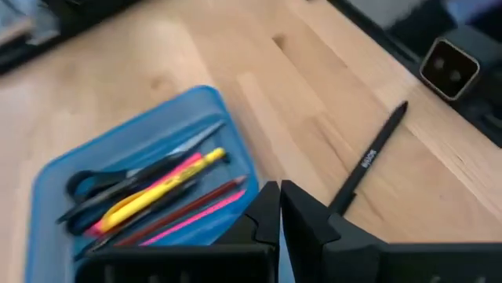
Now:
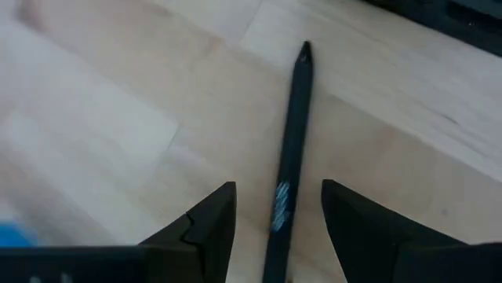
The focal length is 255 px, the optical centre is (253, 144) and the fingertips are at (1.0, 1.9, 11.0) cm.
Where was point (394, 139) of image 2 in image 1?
[429, 158]
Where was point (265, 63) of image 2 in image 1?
[381, 102]
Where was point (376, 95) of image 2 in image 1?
[428, 136]
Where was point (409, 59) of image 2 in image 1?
[452, 129]
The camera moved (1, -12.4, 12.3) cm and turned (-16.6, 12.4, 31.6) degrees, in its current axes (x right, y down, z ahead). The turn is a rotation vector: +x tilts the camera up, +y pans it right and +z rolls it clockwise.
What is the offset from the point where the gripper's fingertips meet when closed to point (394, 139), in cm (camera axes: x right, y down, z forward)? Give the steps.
Same point in image 1: (429, 158)
Lens distortion: small
With the camera's turn undone = (429, 158) rotated by (16.6, -12.4, -31.6) degrees = (332, 11)
Disparity in y = 11 − 139 = -128 px
Pixels from centre = 11 − 144 = -133 px
Depth = (focal length × move down − pixels from centre × move ahead) / disparity = (255 × (-12.4) − (-133) × 12.3) / (-128) = (-3162 − (-1635.9)) / (-128) = -1526.1 / (-128) = 11.9 cm
Right of the camera = (x − centre x) × depth / focal length = (394 − 253) × 11.9 / 255 = 6.6 cm
Down from the camera = (y − centre y) × depth / focal length = (139 − 144) × 11.9 / 255 = -0.2 cm
Offset = (right, down, depth) − fingertips = (6.6, -0.2, 11.9) − (1.0, 1.9, 11.0) = (5.6, -2.1, 0.9) cm
Between the fingers? no
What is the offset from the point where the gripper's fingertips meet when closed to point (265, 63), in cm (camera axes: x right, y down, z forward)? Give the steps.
Same point in image 1: (381, 102)
Lens distortion: small
With the camera's turn undone = (381, 102) rotated by (16.6, -12.4, -31.6) degrees = (269, -23)
Disparity in y = -23 − 63 = -86 px
Pixels from centre = -23 − 144 = -167 px
Depth = (focal length × move down − pixels from centre × move ahead) / disparity = (255 × (-12.4) − (-167) × 12.3) / (-86) = (-3162 − (-2054.1)) / (-86) = -1107.9 / (-86) = 12.9 cm
Right of the camera = (x − centre x) × depth / focal length = (265 − 253) × 12.9 / 255 = 0.6 cm
Down from the camera = (y − centre y) × depth / focal length = (63 − 144) × 12.9 / 255 = -4.1 cm
Offset = (right, down, depth) − fingertips = (0.6, -4.1, 12.9) − (1.0, 1.9, 11.0) = (-0.4, -6.0, 1.9) cm
Between the fingers? no
